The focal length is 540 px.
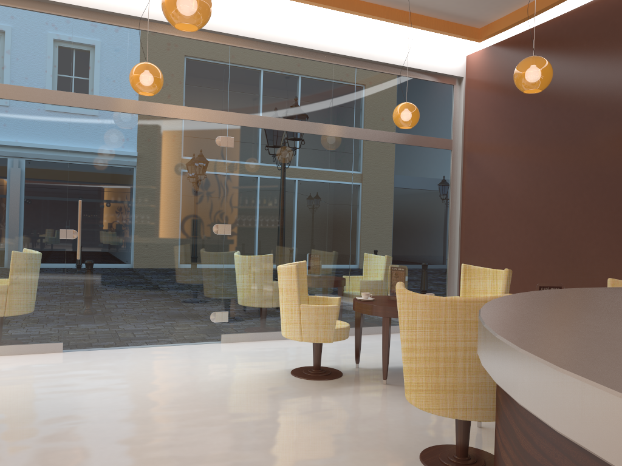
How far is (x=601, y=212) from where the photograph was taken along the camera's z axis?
17.8 feet

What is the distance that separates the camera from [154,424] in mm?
3544

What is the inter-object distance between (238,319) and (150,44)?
318 cm

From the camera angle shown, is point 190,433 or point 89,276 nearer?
point 190,433

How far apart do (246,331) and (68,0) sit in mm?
3949

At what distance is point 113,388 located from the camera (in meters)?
4.30

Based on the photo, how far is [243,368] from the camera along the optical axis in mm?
5071

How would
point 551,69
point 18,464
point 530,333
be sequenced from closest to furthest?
1. point 530,333
2. point 18,464
3. point 551,69

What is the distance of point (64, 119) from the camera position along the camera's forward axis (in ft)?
17.9

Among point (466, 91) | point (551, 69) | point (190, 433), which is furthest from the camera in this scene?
point (466, 91)

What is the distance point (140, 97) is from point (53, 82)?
83 cm

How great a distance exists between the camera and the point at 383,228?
702 cm

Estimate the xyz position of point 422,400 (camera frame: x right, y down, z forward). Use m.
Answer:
(0.60, 0.90, 2.91)

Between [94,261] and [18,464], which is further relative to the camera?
[94,261]

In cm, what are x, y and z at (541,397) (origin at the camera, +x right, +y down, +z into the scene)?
(37, 27, 88)

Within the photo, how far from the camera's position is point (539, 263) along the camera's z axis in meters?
6.16

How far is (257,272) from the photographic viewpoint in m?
6.32

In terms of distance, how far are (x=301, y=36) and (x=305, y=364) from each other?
3.80 m

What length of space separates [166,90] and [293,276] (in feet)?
8.81

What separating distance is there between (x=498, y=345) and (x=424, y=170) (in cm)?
640

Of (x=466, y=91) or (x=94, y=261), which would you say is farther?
(x=466, y=91)

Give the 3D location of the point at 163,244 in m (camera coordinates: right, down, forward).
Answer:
(-1.60, 0.13, 5.87)

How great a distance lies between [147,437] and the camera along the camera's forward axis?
3.33m
